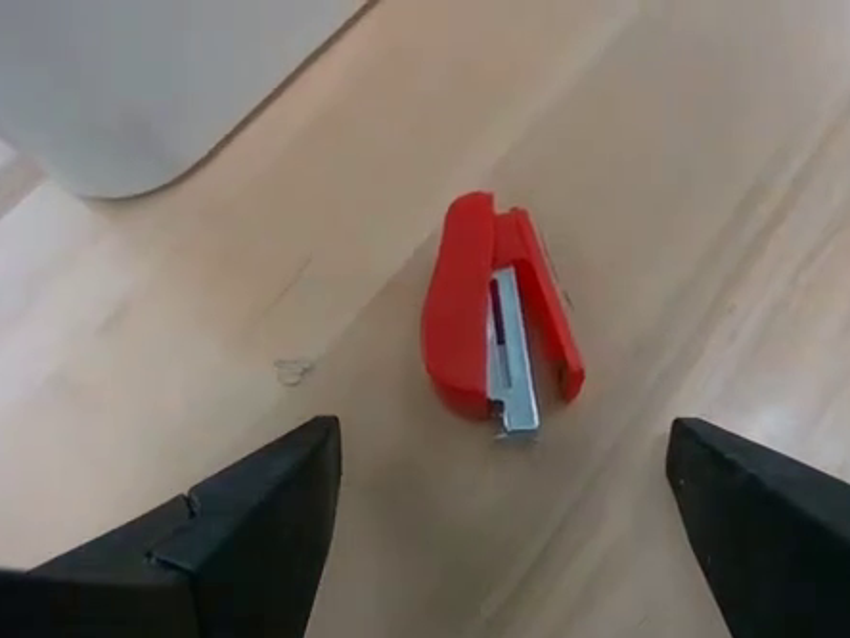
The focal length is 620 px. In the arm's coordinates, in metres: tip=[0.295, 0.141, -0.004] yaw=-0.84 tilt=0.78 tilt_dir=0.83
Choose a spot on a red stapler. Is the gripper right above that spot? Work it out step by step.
Red stapler: pixel (496, 336)
Spot straight below the gripper: (509, 458)
Gap right in the image ≈ -0.001 m
Gap up in the image ≈ 0.018 m
Image right, in the arm's axes = (cos(yaw), sin(yaw)) = (cos(-0.84), sin(-0.84)) = (0.667, -0.745)
Image up, in the arm's axes = (-sin(yaw), cos(yaw)) = (0.745, 0.667)
Move = gap right × image right + gap up × image up = -0.001 × (0.667, -0.745) + 0.018 × (0.745, 0.667) = (0.013, 0.013) m
Goal = tip + move = (0.295, 0.141) + (0.013, 0.013) = (0.308, 0.154) m
Length of the move = √(0.013² + 0.013²) = 0.018 m
Lined up (within 0.02 m)? 0.018 < 0.02, so yes
